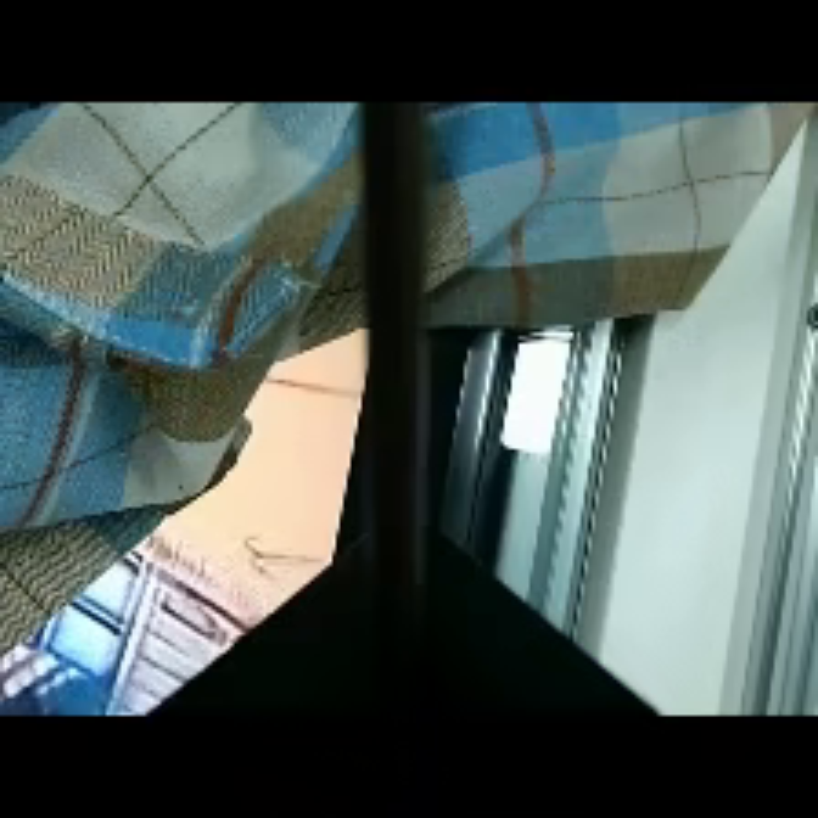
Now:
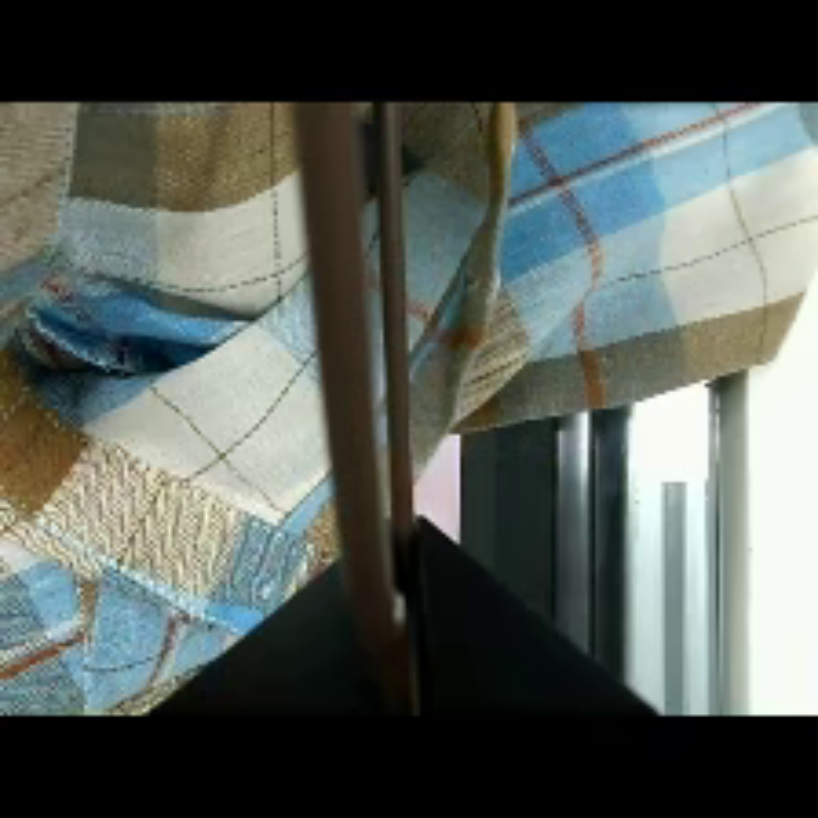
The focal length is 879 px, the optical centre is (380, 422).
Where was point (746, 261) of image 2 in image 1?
[684, 204]
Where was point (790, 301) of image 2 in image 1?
[716, 251]
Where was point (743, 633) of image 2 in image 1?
[606, 568]
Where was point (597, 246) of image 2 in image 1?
[552, 158]
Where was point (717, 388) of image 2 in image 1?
[624, 329]
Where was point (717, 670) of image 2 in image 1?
[578, 600]
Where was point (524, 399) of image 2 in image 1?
[453, 304]
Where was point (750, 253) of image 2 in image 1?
[689, 197]
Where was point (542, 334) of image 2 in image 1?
[485, 238]
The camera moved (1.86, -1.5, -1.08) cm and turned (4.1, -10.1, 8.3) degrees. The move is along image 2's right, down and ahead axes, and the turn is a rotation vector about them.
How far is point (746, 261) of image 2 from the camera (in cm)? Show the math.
In image 1: (684, 204)
Lens distortion: small
Without the rotation = (684, 204) rotated by (-4.1, 10.1, -8.3) degrees = (829, 200)
Disparity in x = 829 - 746 = 83 px
Pixels from centre = 829 - 380 = 449 px
Depth = (focal length · move right - pixels from centre · move ahead) / disparity = (879 · 1.86 - 449 · (-1.08)) / 83 = (1634.94 - (-484.92)) / 83 = 2119.86 / 83 = 25.5 cm
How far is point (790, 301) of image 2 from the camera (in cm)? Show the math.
In image 1: (716, 251)
Lens distortion: small
Without the rotation = (716, 251) rotated by (-4.1, 10.1, -8.3) degrees = (875, 242)
Disparity in x = 875 - 790 = 85 px
Pixels from centre = 875 - 380 = 495 px
Depth = (focal length · move right - pixels from centre · move ahead) / disparity = (879 · 1.86 - 495 · (-1.08)) / 85 = (1634.94 - (-534.6)) / 85 = 2169.54 / 85 = 25.5 cm
